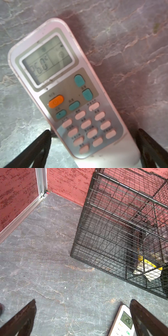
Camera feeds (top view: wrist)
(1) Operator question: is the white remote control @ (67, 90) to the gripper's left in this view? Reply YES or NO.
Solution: YES
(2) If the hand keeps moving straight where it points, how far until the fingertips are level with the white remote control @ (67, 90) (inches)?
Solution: 0.3in
